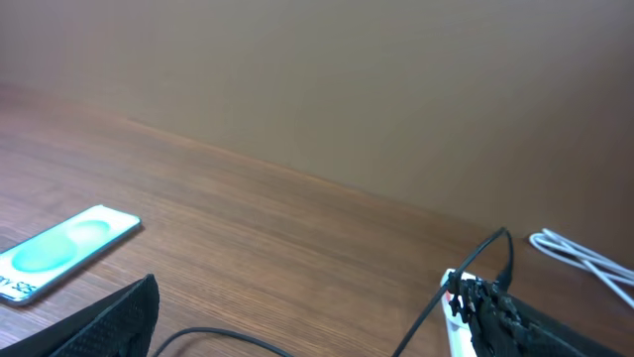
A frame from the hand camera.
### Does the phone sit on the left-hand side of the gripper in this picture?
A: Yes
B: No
A: Yes

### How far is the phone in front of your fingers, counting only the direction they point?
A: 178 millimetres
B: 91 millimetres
A: 178 millimetres

